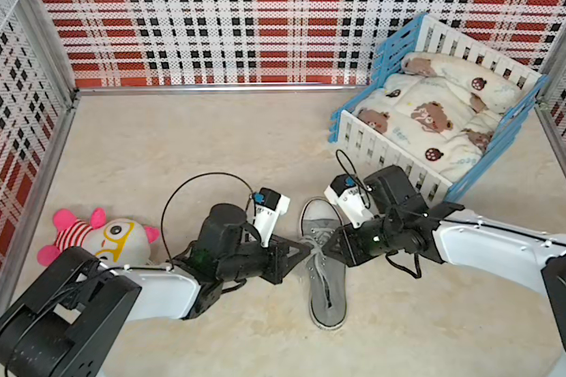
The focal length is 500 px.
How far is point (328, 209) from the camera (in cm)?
98.8
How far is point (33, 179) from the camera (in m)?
1.128
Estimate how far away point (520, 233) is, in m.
0.568
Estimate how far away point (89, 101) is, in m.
1.240
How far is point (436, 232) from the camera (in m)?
0.652
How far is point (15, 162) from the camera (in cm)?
105.0
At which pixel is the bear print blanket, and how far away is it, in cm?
(450, 116), 103.7 cm
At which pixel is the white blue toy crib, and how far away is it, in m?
(436, 103), 1.051 m
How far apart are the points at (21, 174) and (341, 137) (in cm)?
69.9
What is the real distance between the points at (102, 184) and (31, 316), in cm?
61.1
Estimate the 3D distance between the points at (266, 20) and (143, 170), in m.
0.435
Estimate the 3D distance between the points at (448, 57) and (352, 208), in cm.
46.1
